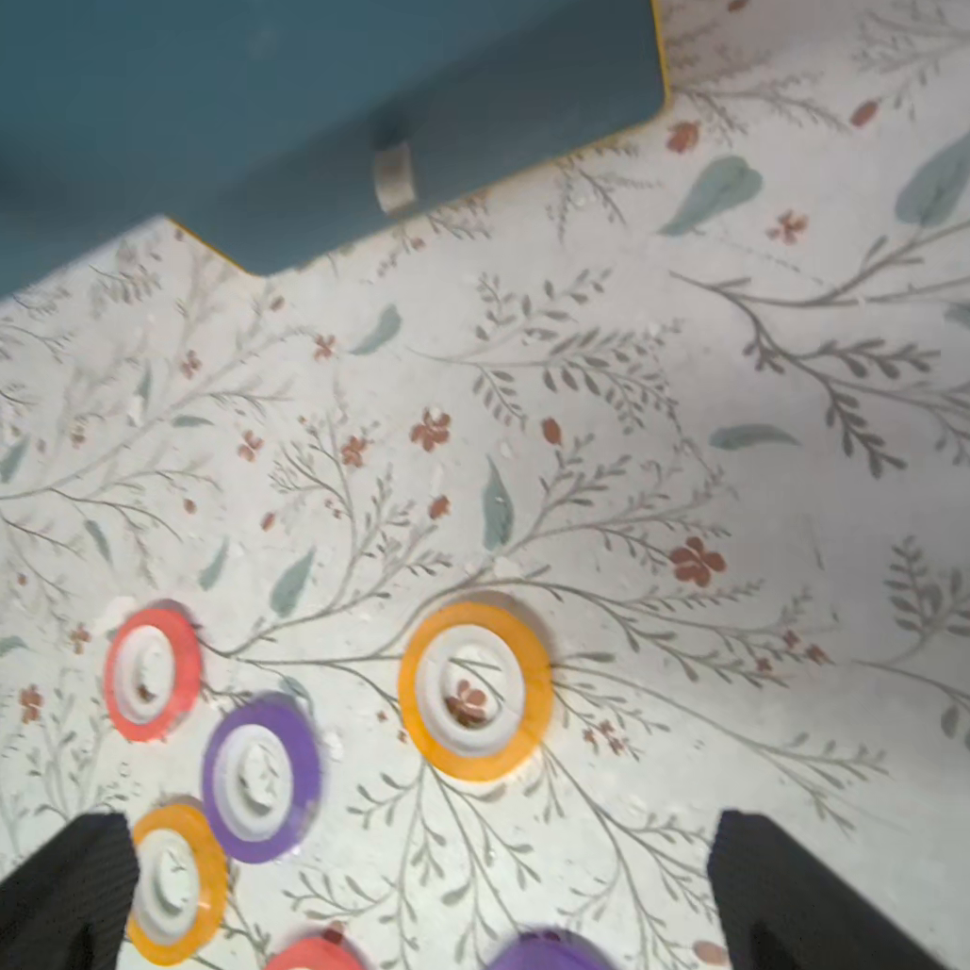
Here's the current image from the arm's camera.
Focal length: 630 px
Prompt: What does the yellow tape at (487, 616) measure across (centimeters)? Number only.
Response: 5.6

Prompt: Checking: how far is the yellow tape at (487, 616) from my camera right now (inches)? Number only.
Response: 8.7

